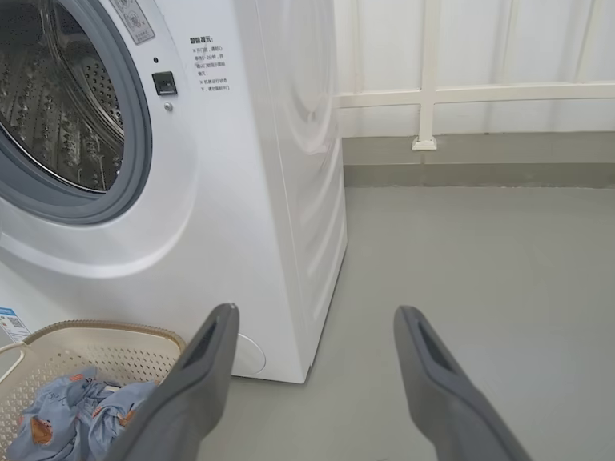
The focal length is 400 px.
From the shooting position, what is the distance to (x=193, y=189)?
436 millimetres

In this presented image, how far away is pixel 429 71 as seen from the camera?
108.0 cm

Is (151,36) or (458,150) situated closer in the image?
(151,36)

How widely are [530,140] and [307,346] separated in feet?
3.16

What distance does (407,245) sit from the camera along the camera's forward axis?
0.90 metres

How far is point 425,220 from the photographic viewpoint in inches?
38.48

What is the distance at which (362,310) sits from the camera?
727mm

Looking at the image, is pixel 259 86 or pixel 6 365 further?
pixel 6 365

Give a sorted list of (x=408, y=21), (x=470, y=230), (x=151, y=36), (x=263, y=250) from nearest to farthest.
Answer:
1. (x=151, y=36)
2. (x=263, y=250)
3. (x=470, y=230)
4. (x=408, y=21)

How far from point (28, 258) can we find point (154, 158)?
29.0 cm

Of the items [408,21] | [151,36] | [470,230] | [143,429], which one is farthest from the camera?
[408,21]

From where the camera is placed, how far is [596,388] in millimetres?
530

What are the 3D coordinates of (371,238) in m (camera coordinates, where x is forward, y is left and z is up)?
(0.941, -0.152, -0.020)

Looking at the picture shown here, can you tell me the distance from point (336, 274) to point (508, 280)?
328 millimetres

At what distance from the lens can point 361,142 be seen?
4.128ft

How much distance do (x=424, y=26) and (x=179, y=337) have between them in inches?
38.39

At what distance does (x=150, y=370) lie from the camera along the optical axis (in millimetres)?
594

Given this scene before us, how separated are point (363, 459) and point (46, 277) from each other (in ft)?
1.69

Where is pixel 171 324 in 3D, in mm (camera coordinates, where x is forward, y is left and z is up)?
(561, 195, -136)

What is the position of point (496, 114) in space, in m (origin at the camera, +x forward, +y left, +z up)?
(1.193, -0.564, 0.343)

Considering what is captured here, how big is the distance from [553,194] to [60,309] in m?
1.12

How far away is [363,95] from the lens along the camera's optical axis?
115.4 cm
